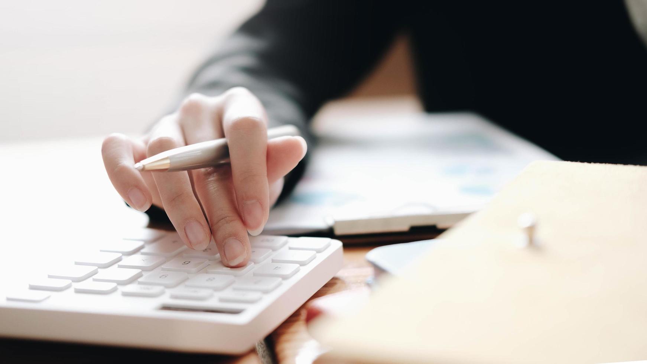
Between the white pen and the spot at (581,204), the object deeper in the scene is the white pen.
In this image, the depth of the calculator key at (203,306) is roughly 29 cm.
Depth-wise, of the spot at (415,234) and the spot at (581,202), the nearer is the spot at (581,202).
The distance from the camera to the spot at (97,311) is 29 cm.
